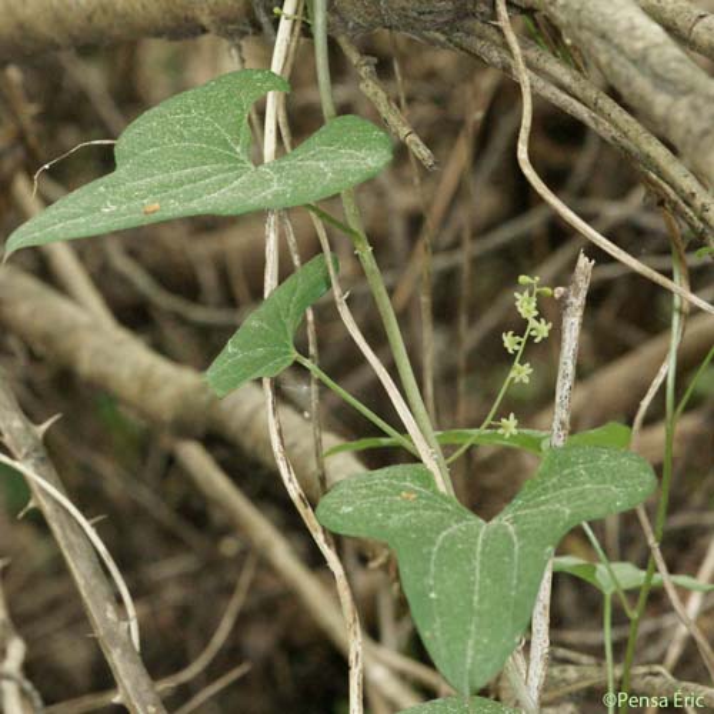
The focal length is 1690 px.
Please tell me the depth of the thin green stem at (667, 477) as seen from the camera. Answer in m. 0.456
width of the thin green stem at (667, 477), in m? 0.002
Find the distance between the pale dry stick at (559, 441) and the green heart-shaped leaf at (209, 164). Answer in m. 0.119
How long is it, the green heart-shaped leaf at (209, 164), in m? 0.093
